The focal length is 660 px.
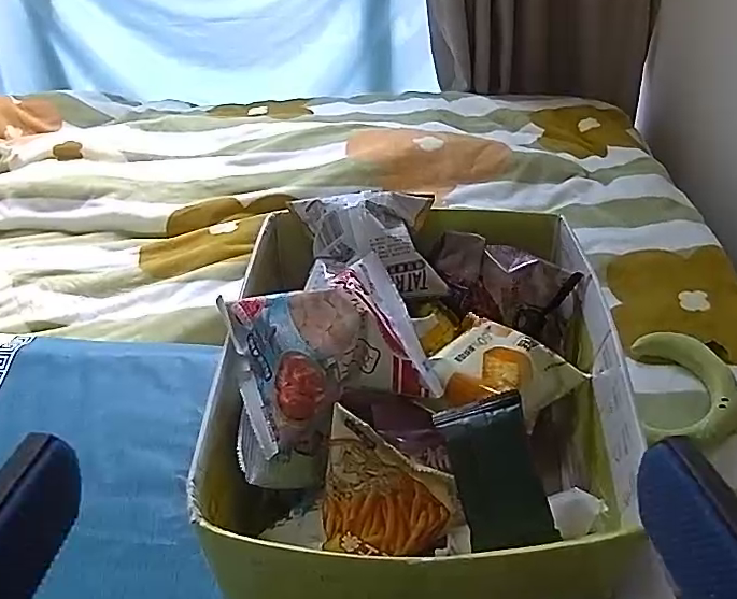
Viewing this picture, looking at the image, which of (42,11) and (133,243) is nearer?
(133,243)

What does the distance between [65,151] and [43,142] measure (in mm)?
65

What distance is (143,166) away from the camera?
1155mm

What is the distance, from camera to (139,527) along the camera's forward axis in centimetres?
45.7

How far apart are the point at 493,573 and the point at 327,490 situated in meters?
0.10

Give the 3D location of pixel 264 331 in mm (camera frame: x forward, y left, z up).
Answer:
(383, 61, -19)

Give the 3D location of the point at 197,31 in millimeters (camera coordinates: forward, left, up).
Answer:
(1541, 436, 677)

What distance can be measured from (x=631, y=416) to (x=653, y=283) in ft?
1.91

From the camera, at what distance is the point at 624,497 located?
1.125 ft

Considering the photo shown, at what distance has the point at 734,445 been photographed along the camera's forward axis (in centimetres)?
65.8

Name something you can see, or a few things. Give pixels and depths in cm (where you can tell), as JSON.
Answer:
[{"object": "bed", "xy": [30, 209], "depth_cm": 109.7}, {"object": "green ring", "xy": [689, 386]}]

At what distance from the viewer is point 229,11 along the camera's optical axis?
1.52 metres

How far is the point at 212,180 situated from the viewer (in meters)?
1.11

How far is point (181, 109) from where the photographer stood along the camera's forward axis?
54.26 inches

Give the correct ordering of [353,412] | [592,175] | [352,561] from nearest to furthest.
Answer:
[352,561], [353,412], [592,175]

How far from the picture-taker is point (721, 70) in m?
1.08

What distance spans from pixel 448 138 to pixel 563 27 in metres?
0.59

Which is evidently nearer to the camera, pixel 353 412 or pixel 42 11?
pixel 353 412
